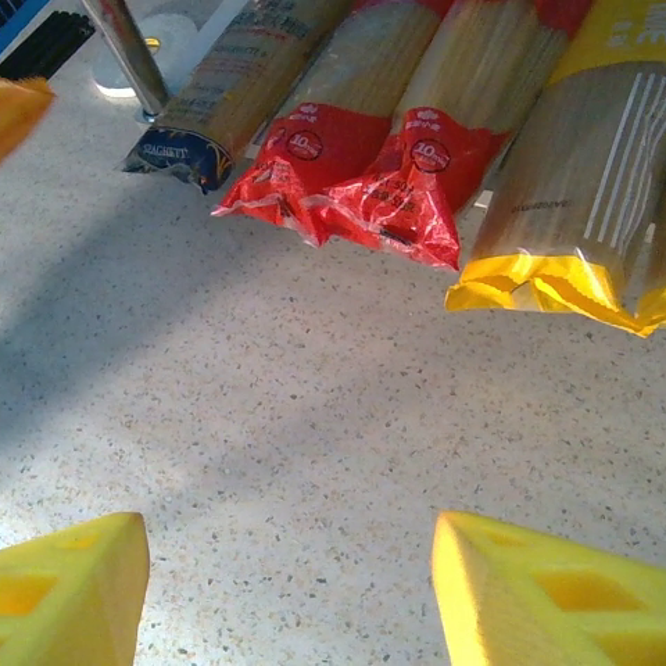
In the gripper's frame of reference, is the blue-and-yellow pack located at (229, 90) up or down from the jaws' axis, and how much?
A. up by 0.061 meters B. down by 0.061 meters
A
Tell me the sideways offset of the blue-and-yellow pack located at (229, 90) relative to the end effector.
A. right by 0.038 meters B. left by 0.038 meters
B
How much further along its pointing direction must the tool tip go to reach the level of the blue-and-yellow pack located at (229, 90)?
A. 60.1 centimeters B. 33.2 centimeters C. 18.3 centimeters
B
